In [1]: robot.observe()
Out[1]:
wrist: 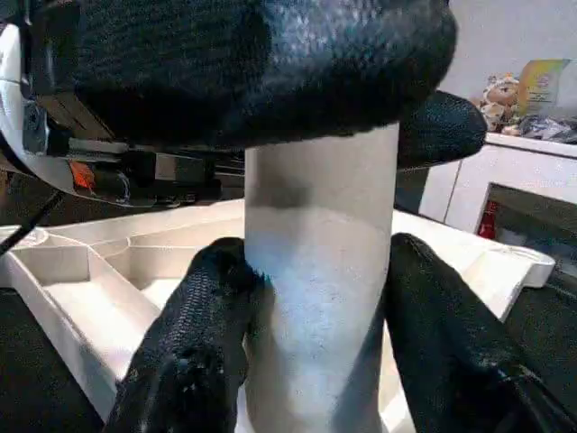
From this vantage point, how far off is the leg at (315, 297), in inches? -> 3.2 inches.
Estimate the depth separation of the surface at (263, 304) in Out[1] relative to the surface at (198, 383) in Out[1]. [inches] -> 0.9 inches.
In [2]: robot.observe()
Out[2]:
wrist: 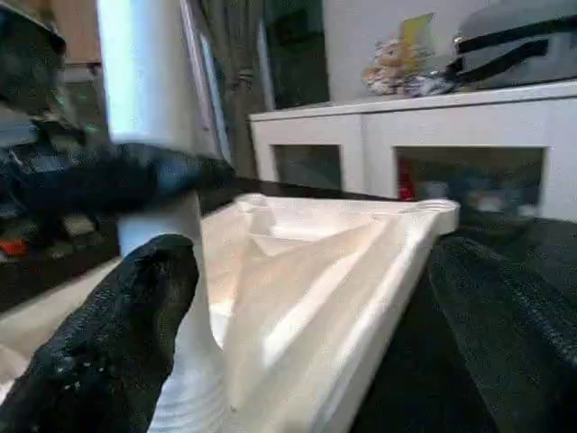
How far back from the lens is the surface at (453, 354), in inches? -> 12.1 inches.
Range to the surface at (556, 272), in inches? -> 16.8 inches.
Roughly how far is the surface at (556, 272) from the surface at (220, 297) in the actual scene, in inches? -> 15.9 inches.
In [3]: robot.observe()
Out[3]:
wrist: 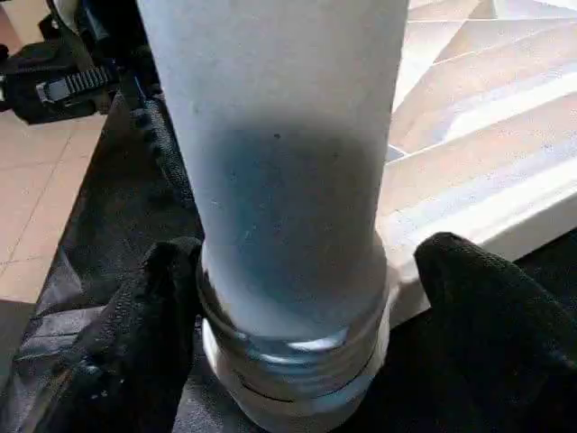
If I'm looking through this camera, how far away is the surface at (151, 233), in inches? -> 7.5 inches.
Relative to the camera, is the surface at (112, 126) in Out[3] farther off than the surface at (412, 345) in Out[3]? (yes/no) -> Yes.
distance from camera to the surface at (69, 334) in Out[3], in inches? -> 5.9 inches.
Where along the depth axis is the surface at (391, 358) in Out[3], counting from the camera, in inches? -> 5.3 inches.
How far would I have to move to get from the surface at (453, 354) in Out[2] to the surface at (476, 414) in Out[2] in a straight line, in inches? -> 2.5 inches.
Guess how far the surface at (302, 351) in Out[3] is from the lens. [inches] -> 3.1 inches.
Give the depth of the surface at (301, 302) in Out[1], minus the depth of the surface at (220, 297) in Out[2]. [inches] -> -12.7 inches.
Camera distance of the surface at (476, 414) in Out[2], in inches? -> 9.7 inches.
